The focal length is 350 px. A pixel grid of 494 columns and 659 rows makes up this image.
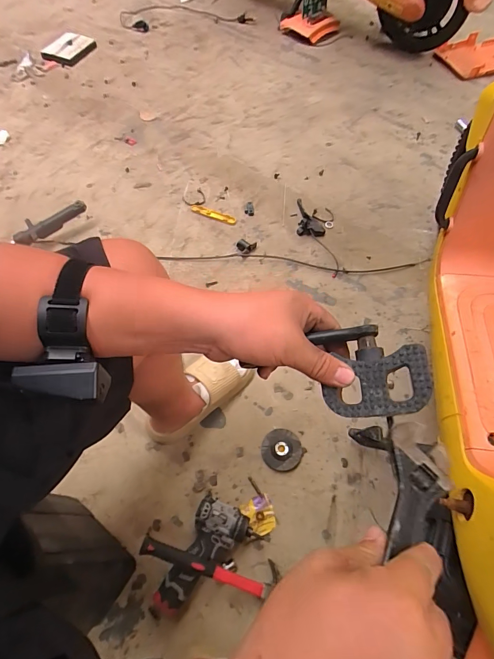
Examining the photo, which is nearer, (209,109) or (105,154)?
(105,154)

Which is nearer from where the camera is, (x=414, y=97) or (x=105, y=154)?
(x=105, y=154)

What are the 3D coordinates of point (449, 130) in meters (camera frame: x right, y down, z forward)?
(0.817, -0.805, 1.444)

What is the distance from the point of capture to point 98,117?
1390 mm

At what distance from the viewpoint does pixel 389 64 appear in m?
1.73

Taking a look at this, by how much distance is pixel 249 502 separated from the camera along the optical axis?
0.78 metres

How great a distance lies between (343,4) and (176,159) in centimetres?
167.3

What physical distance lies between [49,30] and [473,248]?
252.8 cm

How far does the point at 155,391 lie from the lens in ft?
1.79

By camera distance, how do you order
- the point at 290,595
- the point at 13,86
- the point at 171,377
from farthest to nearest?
the point at 13,86 → the point at 171,377 → the point at 290,595

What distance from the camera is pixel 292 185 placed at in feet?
4.10

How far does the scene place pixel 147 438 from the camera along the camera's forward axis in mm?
827

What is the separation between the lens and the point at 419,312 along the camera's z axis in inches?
39.64

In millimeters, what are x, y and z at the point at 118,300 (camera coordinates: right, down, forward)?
(-105, -24, 286)

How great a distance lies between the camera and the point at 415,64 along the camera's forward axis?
167.8 cm

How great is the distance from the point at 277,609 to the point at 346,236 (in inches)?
43.26

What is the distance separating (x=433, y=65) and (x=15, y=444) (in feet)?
7.43

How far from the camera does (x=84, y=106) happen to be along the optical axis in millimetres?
1419

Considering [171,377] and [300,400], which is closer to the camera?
[171,377]

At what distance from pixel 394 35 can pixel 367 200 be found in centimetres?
132.9

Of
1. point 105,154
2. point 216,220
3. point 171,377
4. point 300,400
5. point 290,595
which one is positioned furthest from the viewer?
point 105,154

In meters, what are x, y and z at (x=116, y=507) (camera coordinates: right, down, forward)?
(-0.286, 0.389, 0.774)

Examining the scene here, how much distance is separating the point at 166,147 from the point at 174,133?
10.9 cm
